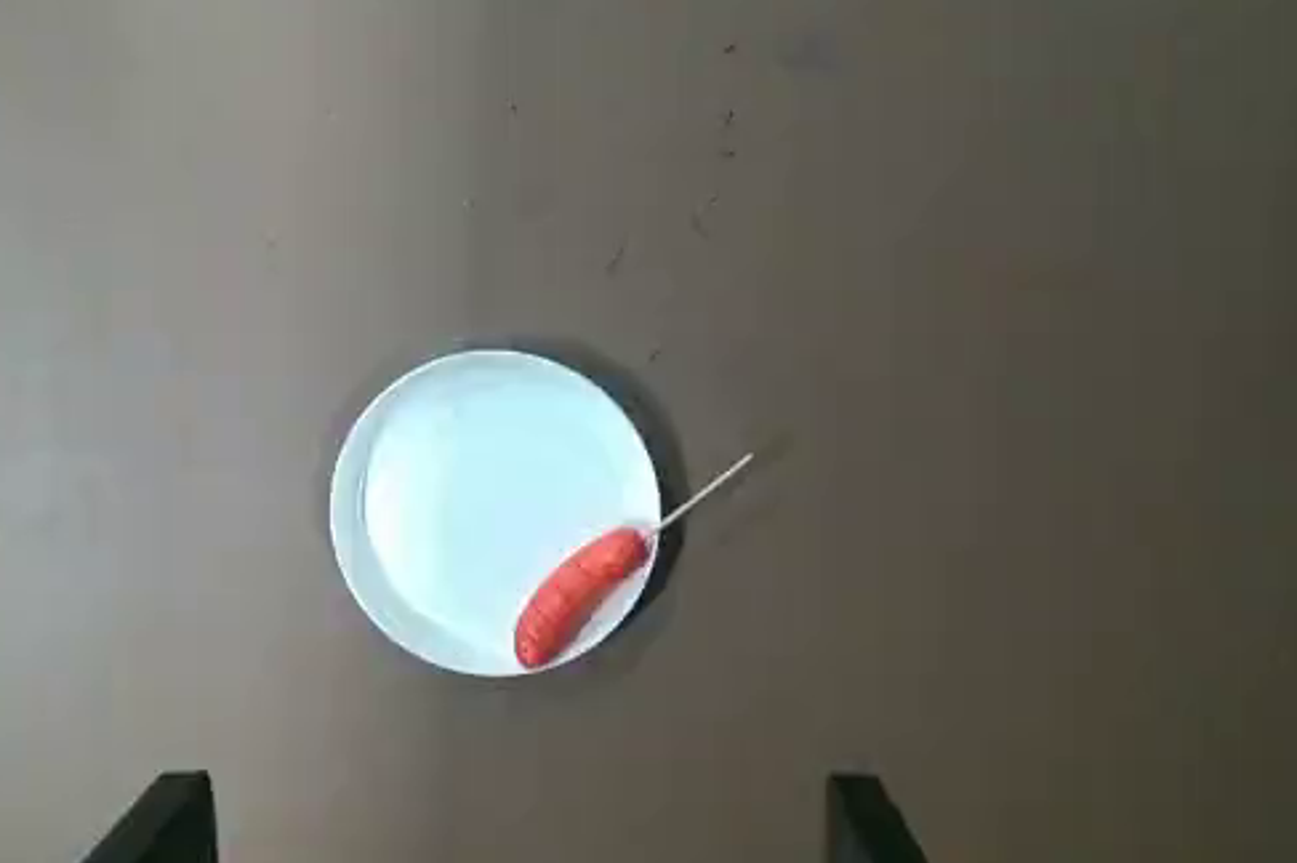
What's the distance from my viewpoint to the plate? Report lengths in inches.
The plate has a depth from the camera of 23.1 inches.
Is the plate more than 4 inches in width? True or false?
True.
